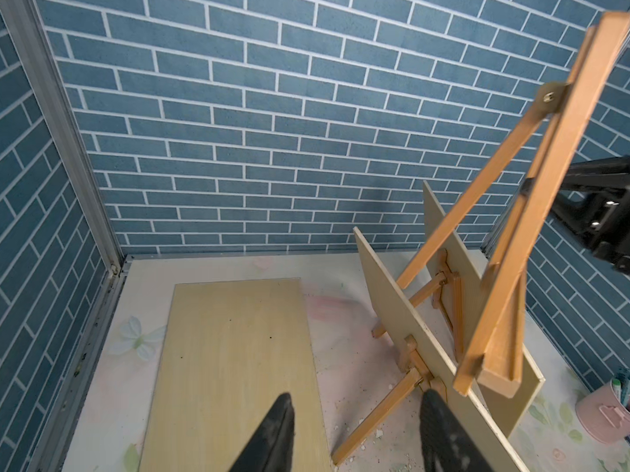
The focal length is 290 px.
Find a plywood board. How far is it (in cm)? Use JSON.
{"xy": [236, 352], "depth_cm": 62.6}
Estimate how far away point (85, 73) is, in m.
0.520
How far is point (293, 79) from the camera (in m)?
0.615
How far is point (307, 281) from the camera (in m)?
0.803
